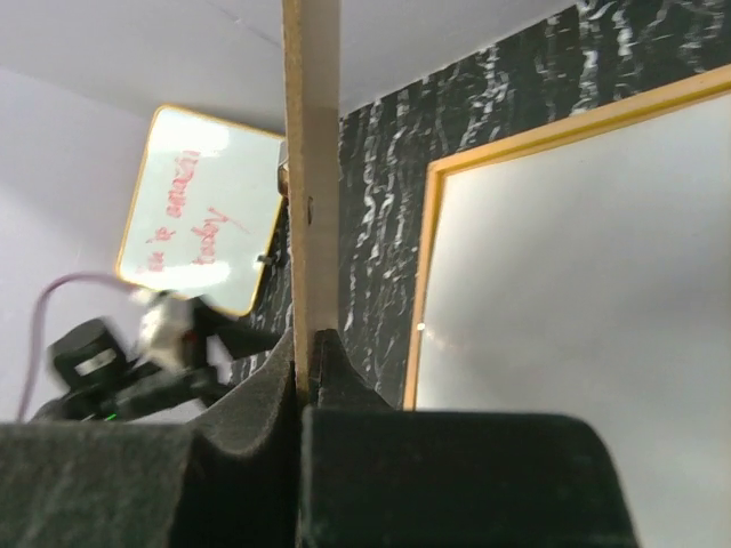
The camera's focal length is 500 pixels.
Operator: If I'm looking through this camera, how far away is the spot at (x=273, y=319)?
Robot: Approximately 0.915 metres.
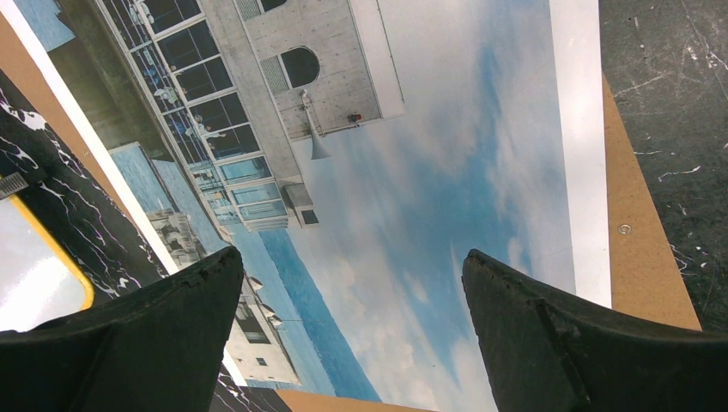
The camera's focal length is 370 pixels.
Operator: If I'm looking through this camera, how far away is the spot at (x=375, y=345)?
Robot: Approximately 0.253 metres.
